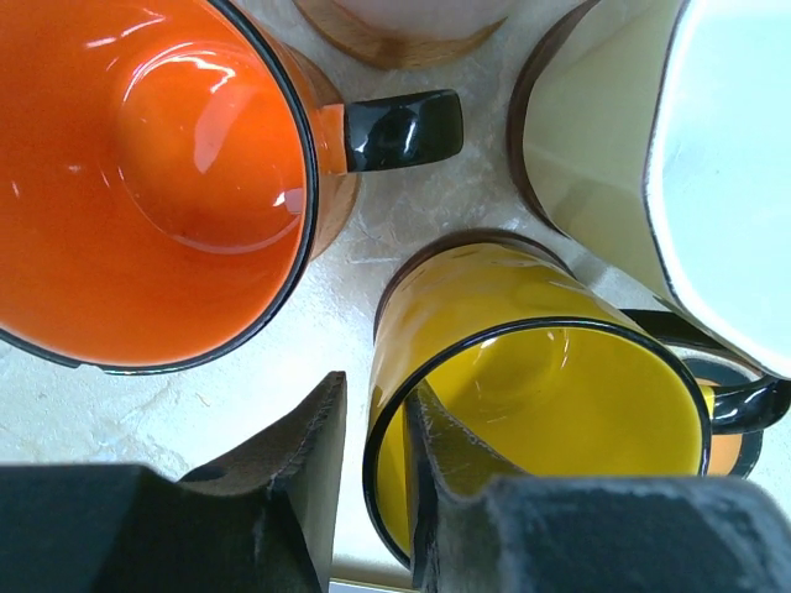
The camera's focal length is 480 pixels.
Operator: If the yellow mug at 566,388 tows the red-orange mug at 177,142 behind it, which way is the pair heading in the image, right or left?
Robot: Right
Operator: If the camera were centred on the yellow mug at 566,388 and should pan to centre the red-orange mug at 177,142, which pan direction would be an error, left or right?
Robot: Right
